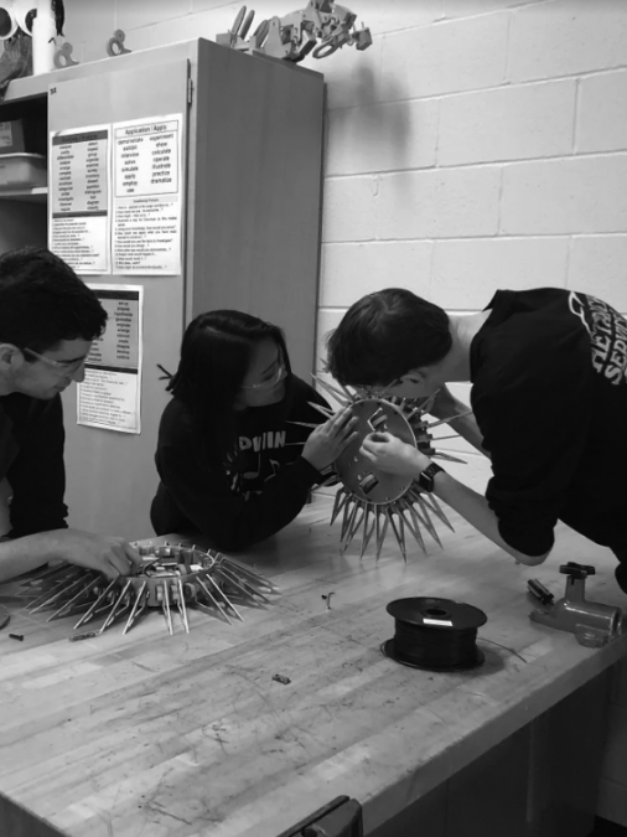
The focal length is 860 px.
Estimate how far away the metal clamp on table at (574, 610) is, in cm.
143.3
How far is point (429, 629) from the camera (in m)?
1.254
